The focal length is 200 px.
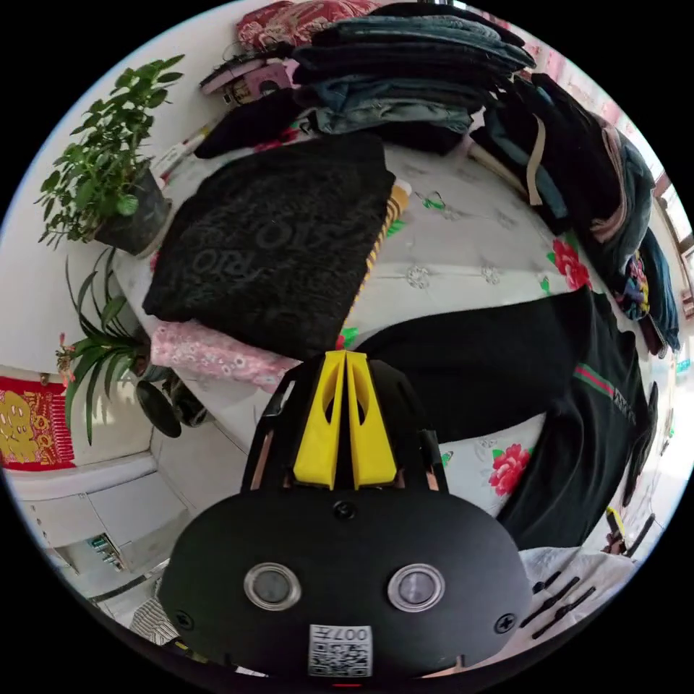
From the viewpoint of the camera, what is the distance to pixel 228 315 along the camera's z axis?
6.09 inches

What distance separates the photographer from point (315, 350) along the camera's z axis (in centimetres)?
16.8

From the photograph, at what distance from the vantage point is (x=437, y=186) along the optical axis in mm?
283

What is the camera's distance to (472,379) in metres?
0.24

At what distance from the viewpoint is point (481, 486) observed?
0.718 feet

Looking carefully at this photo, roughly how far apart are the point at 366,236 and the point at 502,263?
0.843 ft

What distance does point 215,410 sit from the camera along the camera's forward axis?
266 mm

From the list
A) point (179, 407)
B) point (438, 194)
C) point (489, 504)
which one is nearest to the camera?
point (489, 504)

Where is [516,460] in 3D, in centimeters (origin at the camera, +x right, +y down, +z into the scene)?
(25.4, 16.5, 22.0)

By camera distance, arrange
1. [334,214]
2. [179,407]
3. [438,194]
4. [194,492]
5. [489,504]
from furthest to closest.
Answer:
[194,492], [179,407], [438,194], [489,504], [334,214]

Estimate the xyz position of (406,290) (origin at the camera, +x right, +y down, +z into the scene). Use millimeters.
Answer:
(77, -84, 263)

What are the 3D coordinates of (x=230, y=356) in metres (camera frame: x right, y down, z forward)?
(-0.120, 0.003, 0.183)

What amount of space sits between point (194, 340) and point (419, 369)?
0.27 meters

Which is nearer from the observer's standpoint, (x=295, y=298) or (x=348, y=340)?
(x=295, y=298)

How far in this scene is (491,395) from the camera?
0.23 meters

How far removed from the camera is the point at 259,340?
0.16m

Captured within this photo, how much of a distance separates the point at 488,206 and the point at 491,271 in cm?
15.8

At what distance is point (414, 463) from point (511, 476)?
1.022 feet

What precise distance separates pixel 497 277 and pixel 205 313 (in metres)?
0.38

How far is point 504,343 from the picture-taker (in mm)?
239

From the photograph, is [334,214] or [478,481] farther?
[478,481]

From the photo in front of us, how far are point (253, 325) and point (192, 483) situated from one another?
1.63 m
